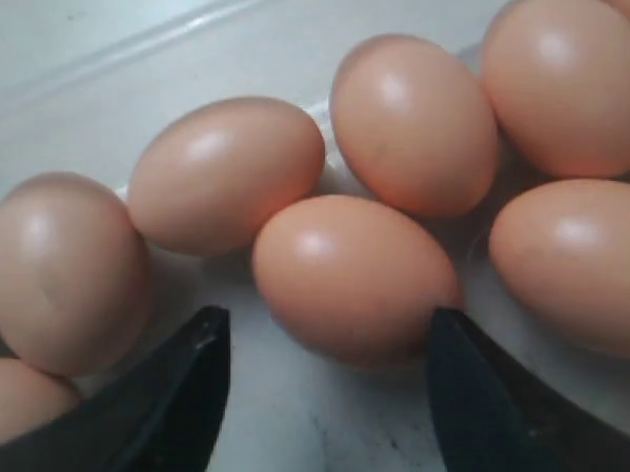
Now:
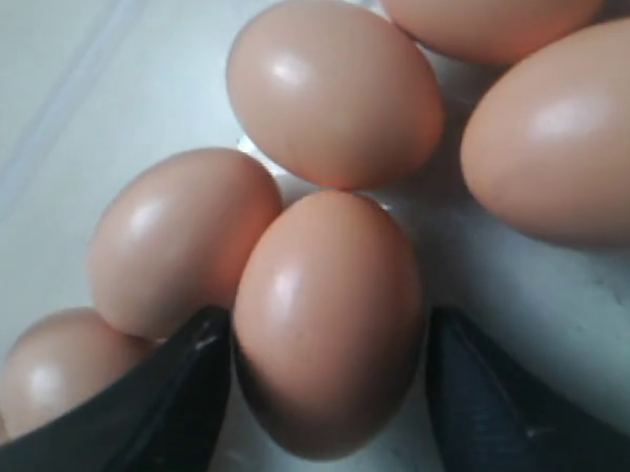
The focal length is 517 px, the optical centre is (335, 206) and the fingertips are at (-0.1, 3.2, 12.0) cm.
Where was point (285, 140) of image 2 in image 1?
[378, 143]
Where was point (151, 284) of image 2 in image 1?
[187, 202]
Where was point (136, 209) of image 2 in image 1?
[201, 134]
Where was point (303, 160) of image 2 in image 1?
[377, 166]
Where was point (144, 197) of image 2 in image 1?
[213, 127]
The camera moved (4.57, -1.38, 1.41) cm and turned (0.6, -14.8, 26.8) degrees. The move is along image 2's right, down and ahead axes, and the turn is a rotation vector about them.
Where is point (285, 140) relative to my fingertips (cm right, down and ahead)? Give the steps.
Same point in image 1: (378, 143)
Lens distortion: small
Without the rotation = (378, 143) rotated by (-0.6, 14.8, -26.8) degrees = (479, 100)
Shift in x = 479 - 285 = 194 px
Pixels from centre = 479 - 335 = 144 px
Depth = (focal length × move right - pixels from centre × move ahead) / shift = (517 × 4.57 - 144 × 1.41) / 194 = (2362.69 - 203.04) / 194 = 2159.65 / 194 = 11.1 cm
Right of the camera = (x - centre x) × depth / focal length = (285 - 335) × 11.1 / 517 = -1.1 cm
Down from the camera = (y - centre y) × depth / focal length = (140 - 206) × 11.1 / 517 = -1.4 cm
Offset = (right, down, depth) - fingertips = (-1.1, -1.4, 11.1) - (-0.1, 3.2, 12.0) = (-1.0, -4.6, -0.9) cm
Would closing now pinch that exact spot? no
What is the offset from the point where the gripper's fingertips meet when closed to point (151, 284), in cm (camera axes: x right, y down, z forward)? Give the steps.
Same point in image 1: (187, 202)
Lens distortion: small
Without the rotation = (187, 202) rotated by (-0.6, 14.8, -26.8) degrees = (334, 242)
Shift in x = 334 - 151 = 183 px
Pixels from centre = 334 - 335 = -1 px
Depth = (focal length × move right - pixels from centre × move ahead) / shift = (517 × 4.57 - (-1) × 1.41) / 183 = (2362.69 - (-1.41)) / 183 = 2364.1 / 183 = 12.9 cm
Right of the camera = (x - centre x) × depth / focal length = (151 - 335) × 12.9 / 517 = -4.6 cm
Down from the camera = (y - centre y) × depth / focal length = (284 - 206) × 12.9 / 517 = 1.9 cm
Offset = (right, down, depth) - fingertips = (-4.6, 1.9, 12.9) - (-0.1, 3.2, 12.0) = (-4.5, -1.3, 0.9) cm
Would closing now pinch that exact spot? maybe
